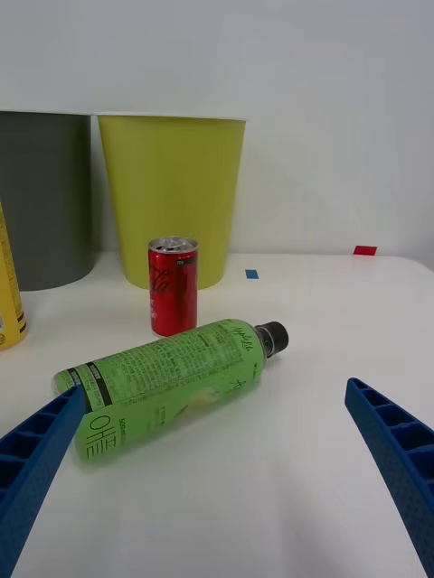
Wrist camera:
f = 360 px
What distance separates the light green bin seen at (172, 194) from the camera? 43.5 centimeters
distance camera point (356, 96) 56.7 centimeters
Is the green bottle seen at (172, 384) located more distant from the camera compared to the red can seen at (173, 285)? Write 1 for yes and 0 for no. 0
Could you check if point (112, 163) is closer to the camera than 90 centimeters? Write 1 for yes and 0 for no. 1
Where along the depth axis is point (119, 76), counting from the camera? 53.4 centimeters
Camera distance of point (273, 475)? 24.6 centimeters
